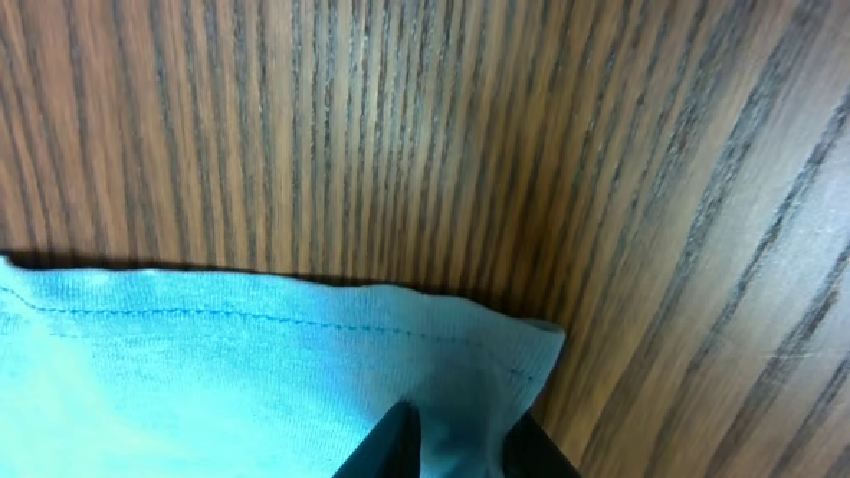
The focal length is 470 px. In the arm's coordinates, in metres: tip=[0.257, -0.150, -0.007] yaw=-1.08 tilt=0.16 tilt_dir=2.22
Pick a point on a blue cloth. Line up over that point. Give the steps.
Blue cloth: at (199, 383)
Where the gripper would land: (455, 428)
Error right in the picture ~ -0.057 m
Error up in the picture ~ 0.004 m
Picture right, in the arm's axes = (cos(yaw), sin(yaw)) = (cos(-1.08), sin(-1.08)) = (0.471, -0.882)
Picture up, in the arm's axes = (-sin(yaw), cos(yaw)) = (0.882, 0.471)
Move = error right * picture right + error up * picture up = -0.057 * (0.471, -0.882) + 0.004 * (0.882, 0.471) = (-0.023, 0.052) m
Target = tip + move = (0.257, -0.150) + (-0.023, 0.052) = (0.234, -0.098) m
Distance to move = sqrt((-0.023)**2 + 0.052**2) = 0.057 m
Lined up before moving (within 0.02 m)? 0.057 >= 0.02, so no
